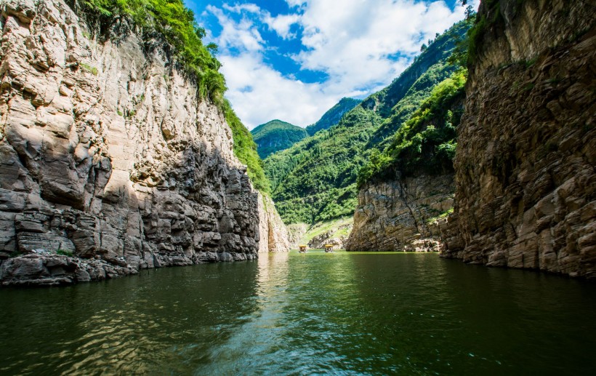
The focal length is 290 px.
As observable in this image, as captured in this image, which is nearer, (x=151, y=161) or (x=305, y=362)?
(x=305, y=362)

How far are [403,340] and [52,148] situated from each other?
83.9 ft

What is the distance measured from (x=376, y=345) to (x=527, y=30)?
31.4 metres

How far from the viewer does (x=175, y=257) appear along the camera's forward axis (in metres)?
35.4

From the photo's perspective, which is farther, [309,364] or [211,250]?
[211,250]

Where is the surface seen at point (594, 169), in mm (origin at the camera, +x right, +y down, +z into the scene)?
(16645, -1062, 16203)

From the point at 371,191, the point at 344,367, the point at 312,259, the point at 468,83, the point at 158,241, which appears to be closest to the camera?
the point at 344,367

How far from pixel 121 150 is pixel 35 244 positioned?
13.3 m

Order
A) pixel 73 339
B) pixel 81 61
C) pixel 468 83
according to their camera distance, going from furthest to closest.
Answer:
pixel 468 83
pixel 81 61
pixel 73 339

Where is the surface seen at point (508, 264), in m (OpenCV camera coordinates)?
(17.45, 6.33, 23.91)

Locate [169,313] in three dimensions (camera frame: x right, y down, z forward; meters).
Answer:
(-5.64, 5.49, 12.67)

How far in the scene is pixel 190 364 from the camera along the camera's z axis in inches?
306

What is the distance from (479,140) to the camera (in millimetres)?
32125

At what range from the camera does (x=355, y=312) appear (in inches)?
510

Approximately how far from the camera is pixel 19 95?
67.4 feet

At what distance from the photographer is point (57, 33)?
24.4m

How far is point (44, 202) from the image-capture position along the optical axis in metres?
19.9

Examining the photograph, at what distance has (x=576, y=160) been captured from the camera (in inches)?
698

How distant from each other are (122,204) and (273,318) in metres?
22.4

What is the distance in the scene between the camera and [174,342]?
30.2 feet

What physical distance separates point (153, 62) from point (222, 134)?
1829 centimetres

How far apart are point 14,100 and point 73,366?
21878 millimetres

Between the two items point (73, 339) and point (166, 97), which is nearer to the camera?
point (73, 339)
